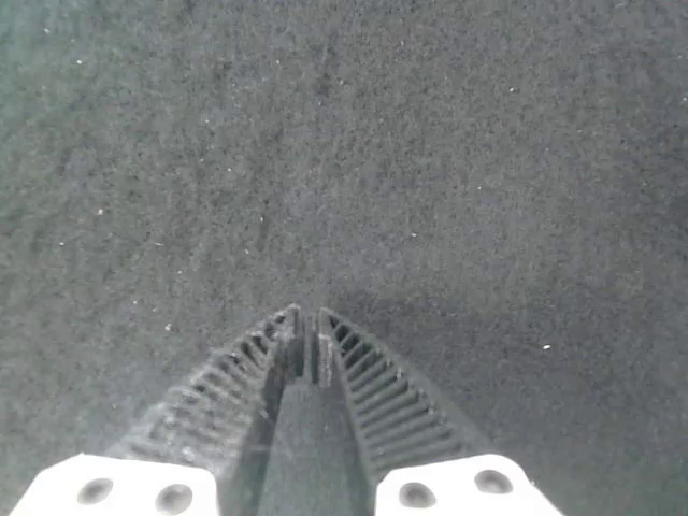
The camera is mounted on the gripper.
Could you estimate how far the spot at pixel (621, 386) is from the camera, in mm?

about 137 millimeters

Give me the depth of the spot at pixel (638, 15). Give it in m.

about 0.146 meters

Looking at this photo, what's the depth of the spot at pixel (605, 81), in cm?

about 14.4 centimeters

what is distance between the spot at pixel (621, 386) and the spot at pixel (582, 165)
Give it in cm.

about 6.4 centimeters

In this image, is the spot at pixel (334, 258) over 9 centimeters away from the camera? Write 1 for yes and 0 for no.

1

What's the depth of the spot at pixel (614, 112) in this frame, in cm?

about 14.4 centimeters

